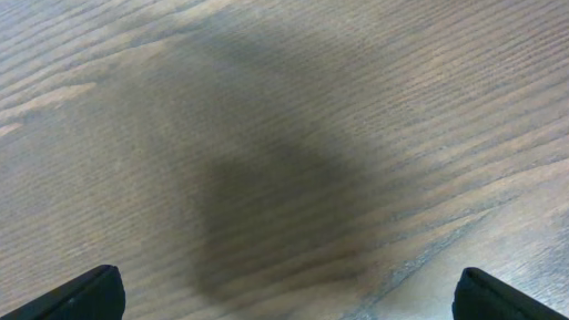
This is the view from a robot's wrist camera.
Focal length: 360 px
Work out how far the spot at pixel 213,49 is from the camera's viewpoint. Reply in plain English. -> Approximately 23.2 centimeters.
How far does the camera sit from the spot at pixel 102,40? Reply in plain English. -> I'd say 25.3 centimeters.
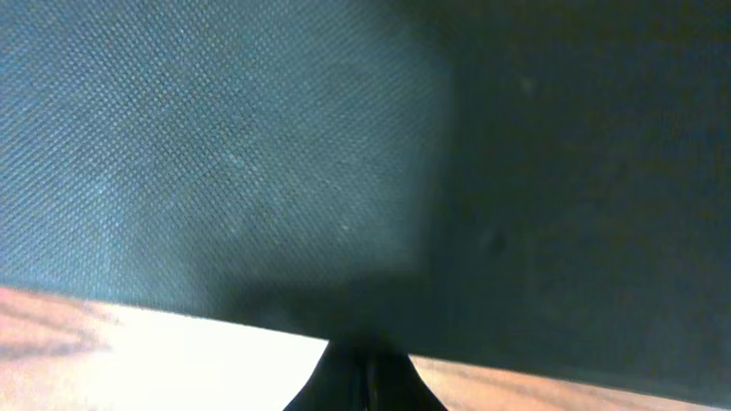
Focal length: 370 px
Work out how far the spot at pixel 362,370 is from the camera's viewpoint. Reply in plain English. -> Approximately 7.2 centimeters.
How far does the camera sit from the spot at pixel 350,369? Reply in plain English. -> I'd say 6.7 centimeters.
